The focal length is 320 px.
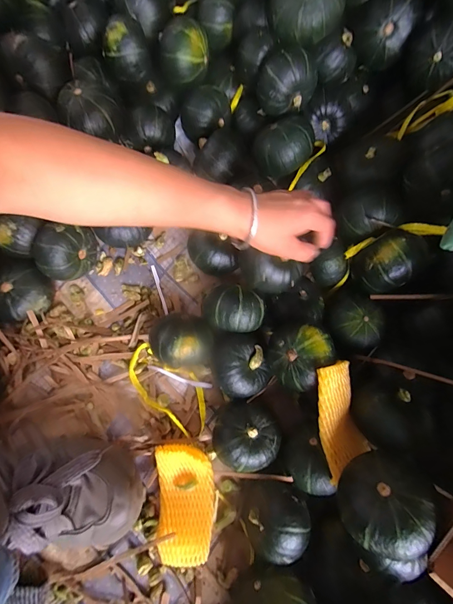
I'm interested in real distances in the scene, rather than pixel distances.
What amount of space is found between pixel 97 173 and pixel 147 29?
0.445 metres

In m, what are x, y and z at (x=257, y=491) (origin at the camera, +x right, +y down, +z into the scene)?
(0.039, 0.241, 0.403)

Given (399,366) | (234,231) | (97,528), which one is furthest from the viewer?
(399,366)

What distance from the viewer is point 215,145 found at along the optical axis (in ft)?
1.573

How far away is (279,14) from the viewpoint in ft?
1.478

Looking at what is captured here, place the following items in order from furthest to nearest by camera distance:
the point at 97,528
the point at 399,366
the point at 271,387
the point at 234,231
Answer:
the point at 271,387, the point at 399,366, the point at 97,528, the point at 234,231

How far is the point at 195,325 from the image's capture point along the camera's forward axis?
1.440 feet

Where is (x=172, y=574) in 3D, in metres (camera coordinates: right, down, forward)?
(-0.069, 0.350, 0.409)

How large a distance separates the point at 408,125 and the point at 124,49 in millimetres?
432

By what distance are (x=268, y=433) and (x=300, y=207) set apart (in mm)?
282

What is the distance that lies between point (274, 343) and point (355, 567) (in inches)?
10.81

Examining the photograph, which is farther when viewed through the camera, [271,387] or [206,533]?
[271,387]

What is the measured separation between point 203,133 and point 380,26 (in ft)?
0.969

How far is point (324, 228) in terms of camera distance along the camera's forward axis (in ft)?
1.200

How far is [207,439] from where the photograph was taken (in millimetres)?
455

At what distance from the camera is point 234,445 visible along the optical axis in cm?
39.6

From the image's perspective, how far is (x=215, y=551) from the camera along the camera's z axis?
0.427 meters

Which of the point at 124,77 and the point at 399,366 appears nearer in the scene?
the point at 399,366

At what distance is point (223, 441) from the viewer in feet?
1.319

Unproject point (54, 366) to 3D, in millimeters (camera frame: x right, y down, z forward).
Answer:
(-253, 95, 468)

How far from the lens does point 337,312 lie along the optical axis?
1.498 feet

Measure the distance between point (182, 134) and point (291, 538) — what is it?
2.019ft
